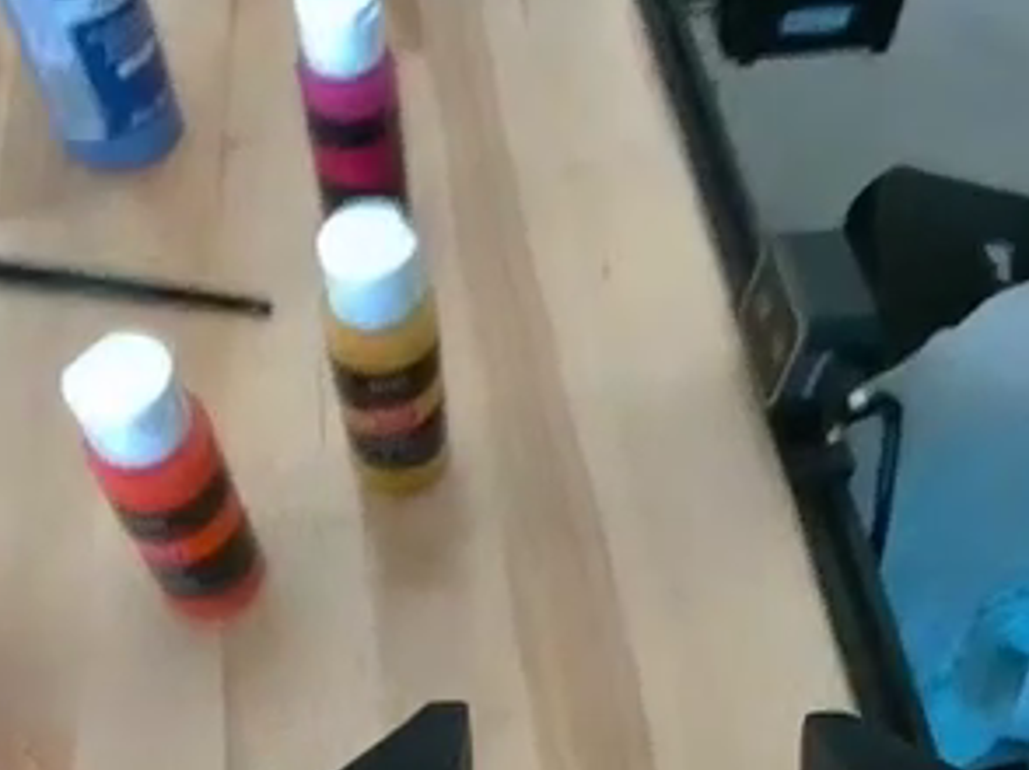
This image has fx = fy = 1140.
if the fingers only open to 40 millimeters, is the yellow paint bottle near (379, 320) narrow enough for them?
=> yes
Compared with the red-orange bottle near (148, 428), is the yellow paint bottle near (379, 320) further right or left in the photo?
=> right
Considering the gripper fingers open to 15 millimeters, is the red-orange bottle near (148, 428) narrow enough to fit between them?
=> no
